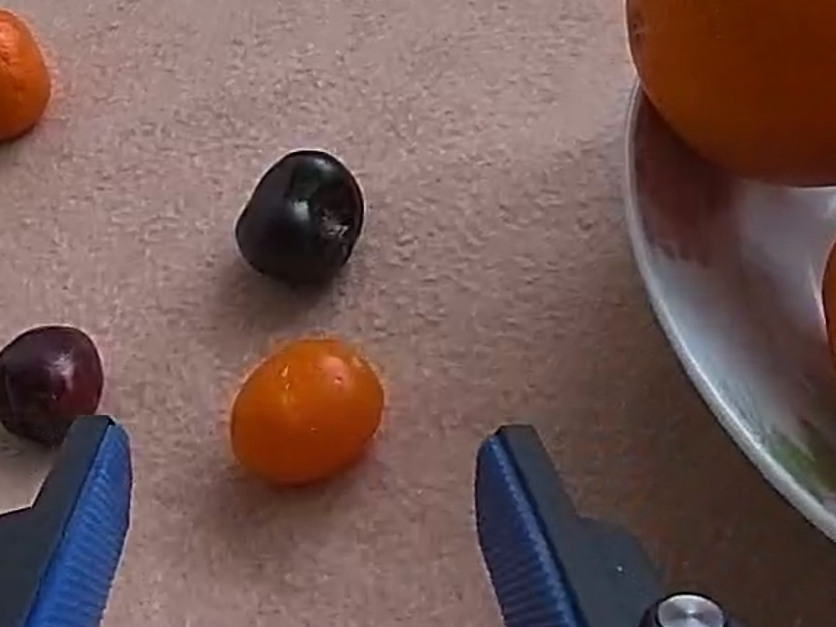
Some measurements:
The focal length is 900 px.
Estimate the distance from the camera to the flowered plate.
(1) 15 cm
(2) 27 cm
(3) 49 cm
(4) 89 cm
(1)

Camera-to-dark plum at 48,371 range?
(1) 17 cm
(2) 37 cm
(1)

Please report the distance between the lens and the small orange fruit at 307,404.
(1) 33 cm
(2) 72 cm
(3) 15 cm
(3)

